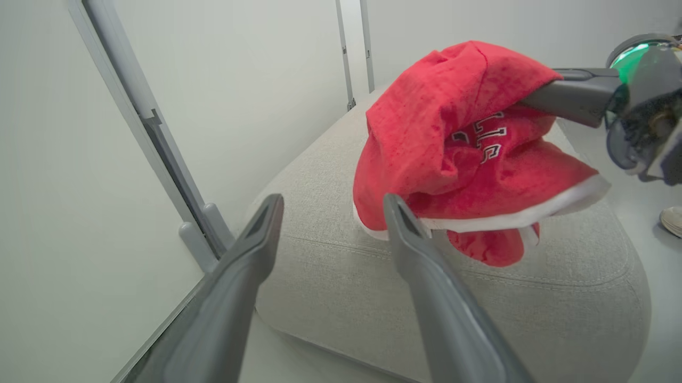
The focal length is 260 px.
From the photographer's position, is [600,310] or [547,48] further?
[547,48]

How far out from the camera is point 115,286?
1.609 feet

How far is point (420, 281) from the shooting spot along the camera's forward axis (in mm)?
65

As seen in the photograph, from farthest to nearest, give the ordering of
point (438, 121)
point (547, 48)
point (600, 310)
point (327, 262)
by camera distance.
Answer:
point (547, 48)
point (327, 262)
point (600, 310)
point (438, 121)

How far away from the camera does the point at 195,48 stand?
616 millimetres

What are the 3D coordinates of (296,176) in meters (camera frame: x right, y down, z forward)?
(-0.083, -0.012, 0.486)

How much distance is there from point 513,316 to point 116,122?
2.256 ft

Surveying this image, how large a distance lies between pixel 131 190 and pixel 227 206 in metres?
0.262

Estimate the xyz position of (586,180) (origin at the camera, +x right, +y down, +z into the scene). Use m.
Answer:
(0.143, -0.001, 0.146)

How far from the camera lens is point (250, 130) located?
80.8 cm

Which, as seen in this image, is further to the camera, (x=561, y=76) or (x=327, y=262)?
(x=327, y=262)

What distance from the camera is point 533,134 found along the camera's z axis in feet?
0.533

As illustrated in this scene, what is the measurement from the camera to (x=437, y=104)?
143 mm

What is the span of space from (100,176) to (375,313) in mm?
534

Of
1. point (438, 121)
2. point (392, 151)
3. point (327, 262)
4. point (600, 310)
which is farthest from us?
point (327, 262)

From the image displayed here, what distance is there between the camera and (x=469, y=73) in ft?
0.483

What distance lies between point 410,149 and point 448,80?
0.046m

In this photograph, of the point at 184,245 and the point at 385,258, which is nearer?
the point at 385,258

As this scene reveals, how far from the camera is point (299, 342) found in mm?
571

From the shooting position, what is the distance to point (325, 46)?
3.940ft

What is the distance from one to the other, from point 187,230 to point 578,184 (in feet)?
2.323

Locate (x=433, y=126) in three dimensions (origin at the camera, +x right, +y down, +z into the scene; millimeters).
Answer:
(50, -31, 142)

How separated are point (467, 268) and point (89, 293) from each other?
2.062 ft
